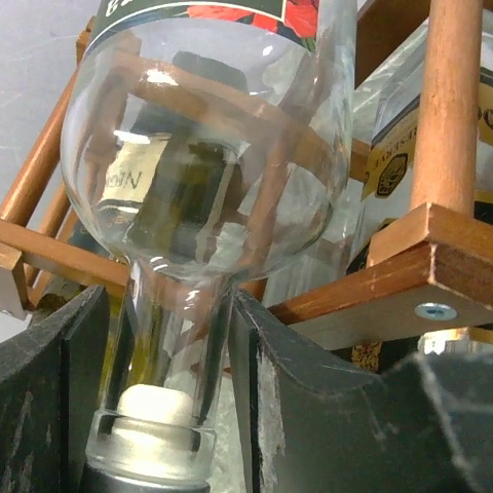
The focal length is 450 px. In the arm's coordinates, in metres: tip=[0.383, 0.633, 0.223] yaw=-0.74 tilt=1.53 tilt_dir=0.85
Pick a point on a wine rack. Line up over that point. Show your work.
Wine rack: pixel (444, 259)
Spot straight below the gripper: (167, 300)
Gap right in the image ≈ 0.077 m
Gap up in the image ≈ -0.028 m (as if seen from straight overhead; perspective puts the point's pixel above the landing spot)
Image right, in the arm's axes = (cos(yaw), sin(yaw)) = (cos(-0.74), sin(-0.74)) = (0.738, -0.674)
Image up, in the arm's axes = (-sin(yaw), cos(yaw)) = (0.674, 0.738)
Move = gap right · image right + gap up · image up = 0.077 · (0.738, -0.674) + (-0.028) · (0.674, 0.738) = (0.038, -0.073) m
Goal = tip + move = (0.383, 0.633) + (0.038, -0.073) = (0.421, 0.560) m
Length of the move = √(0.038² + (-0.073)²) = 0.082 m
Already lined up (within 0.02 m)? 0.082 ≥ 0.02, so no
